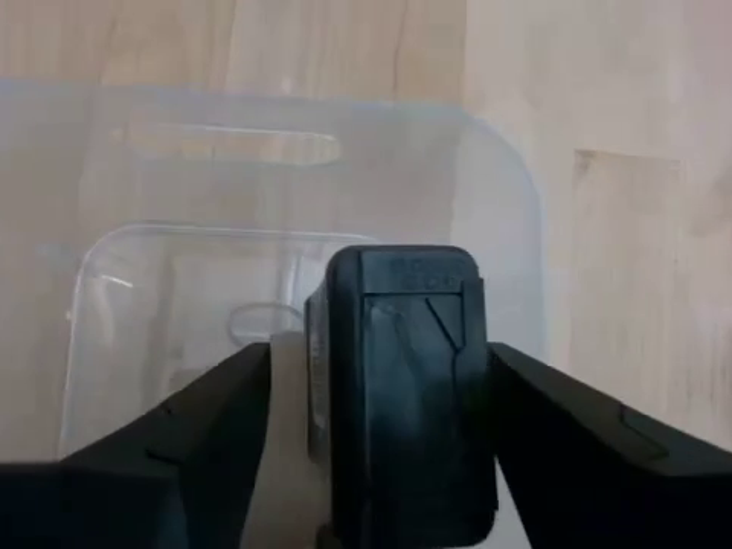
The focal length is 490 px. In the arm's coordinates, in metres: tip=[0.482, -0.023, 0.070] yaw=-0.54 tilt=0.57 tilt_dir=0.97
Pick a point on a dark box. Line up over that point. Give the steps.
Dark box: at (403, 398)
Where the gripper would land: (378, 360)
Offset right in the image ~ 0.003 m
Offset up in the image ~ -0.007 m
Image right, in the arm's axes = (cos(yaw), sin(yaw)) = (cos(-0.54), sin(-0.54)) = (0.858, -0.514)
Image up, in the arm's axes = (-sin(yaw), cos(yaw)) = (0.514, 0.858)
Move = offset right * image right + offset up * image up = 0.003 * (0.858, -0.514) + (-0.007) * (0.514, 0.858) = (-0.001, -0.008) m
Goal = tip + move = (0.482, -0.023) + (-0.001, -0.008) = (0.481, -0.031) m
Length of the move = sqrt((-0.001)**2 + (-0.008)**2) = 0.008 m
Lined up before the move (within 0.02 m)? 0.008 < 0.02, so yes
